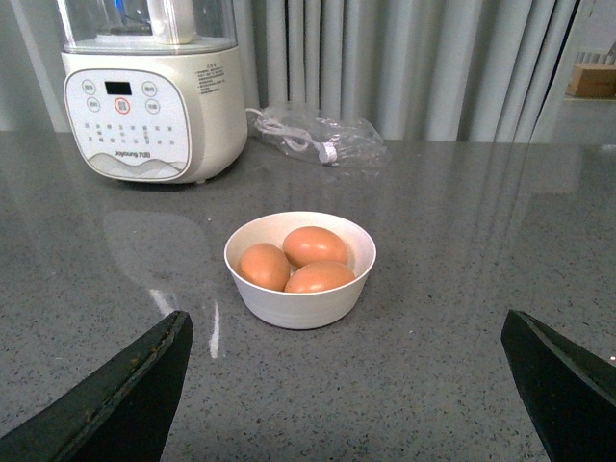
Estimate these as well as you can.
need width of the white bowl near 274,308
10.7 centimetres
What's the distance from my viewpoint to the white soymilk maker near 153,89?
41.9 centimetres
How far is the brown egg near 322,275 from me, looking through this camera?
27.3 centimetres
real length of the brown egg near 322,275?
4.8 centimetres
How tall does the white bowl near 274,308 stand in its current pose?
4.5 centimetres
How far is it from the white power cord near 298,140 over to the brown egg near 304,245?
34.4 centimetres
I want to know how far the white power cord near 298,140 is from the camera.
62.4 centimetres
